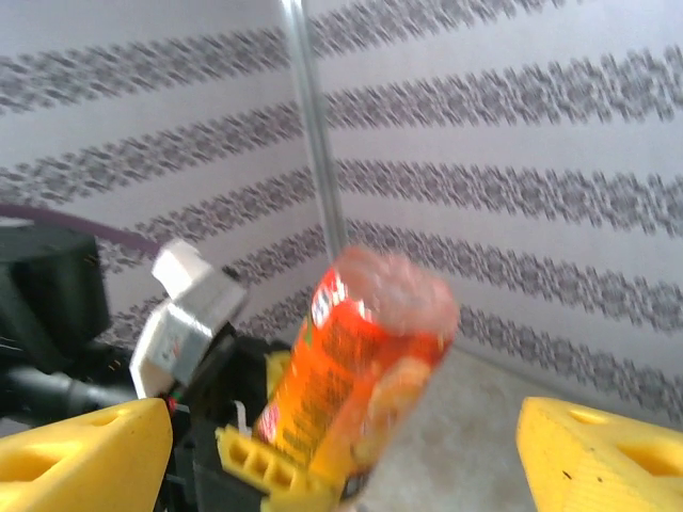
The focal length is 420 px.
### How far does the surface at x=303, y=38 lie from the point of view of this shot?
It's roughly 807 millimeters from the lens.

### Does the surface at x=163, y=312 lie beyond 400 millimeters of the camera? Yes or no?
No.

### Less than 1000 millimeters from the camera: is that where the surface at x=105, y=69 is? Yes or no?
Yes.

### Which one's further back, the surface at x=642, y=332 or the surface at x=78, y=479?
The surface at x=642, y=332 is the farther one.

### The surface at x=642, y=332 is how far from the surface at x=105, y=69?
That's roughly 859 millimeters.

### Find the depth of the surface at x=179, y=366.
194 millimeters or so.

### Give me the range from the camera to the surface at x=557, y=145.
Looks like 552 millimeters.

